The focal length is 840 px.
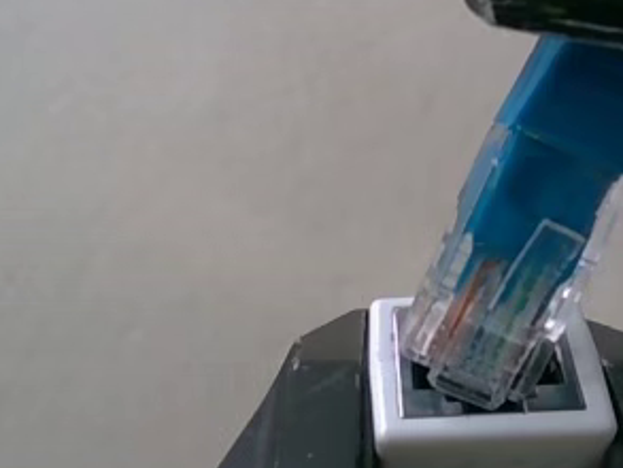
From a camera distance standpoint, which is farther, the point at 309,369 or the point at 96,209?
the point at 96,209

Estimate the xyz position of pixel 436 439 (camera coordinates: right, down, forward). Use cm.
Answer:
(1.1, 1.7, 6.8)

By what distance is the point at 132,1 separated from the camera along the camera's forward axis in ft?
0.48

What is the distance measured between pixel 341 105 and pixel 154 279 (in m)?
0.04

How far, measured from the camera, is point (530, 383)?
0.07 m

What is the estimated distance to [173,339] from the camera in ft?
0.36

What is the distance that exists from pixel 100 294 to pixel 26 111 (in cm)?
3.5

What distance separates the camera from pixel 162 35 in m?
0.14

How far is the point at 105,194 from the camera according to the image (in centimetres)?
12.2

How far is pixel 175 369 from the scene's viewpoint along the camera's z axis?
10.6 cm

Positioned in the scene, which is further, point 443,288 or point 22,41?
point 22,41

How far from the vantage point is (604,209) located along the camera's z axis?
6.9cm

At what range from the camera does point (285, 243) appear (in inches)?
4.69

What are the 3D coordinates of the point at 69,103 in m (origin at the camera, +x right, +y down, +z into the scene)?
(-0.036, -0.020, 0.132)

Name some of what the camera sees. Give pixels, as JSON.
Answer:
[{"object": "blue cable", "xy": [568, 143]}]

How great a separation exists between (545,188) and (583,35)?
0.043 ft

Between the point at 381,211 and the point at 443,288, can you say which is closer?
the point at 443,288
